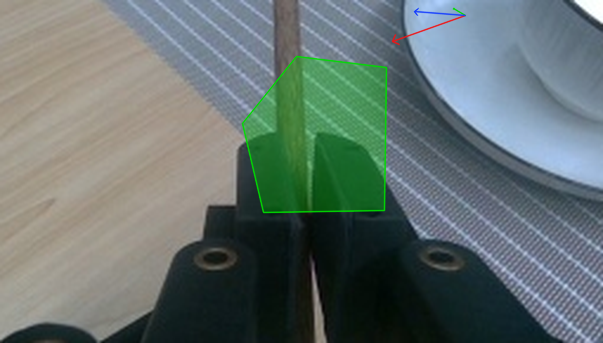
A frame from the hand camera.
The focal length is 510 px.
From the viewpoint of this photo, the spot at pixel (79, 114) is 24.6cm away.
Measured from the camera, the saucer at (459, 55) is 27.4cm away.
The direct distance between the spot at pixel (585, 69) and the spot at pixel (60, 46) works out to 25.2cm.
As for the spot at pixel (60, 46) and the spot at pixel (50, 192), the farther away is the spot at pixel (60, 46).
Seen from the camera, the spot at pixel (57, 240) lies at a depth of 20.9cm.
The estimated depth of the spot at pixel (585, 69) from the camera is 20.7cm.
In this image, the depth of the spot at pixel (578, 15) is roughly 19.7cm.
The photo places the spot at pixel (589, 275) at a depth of 22.0cm.
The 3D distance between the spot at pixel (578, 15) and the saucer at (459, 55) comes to 7.9cm.
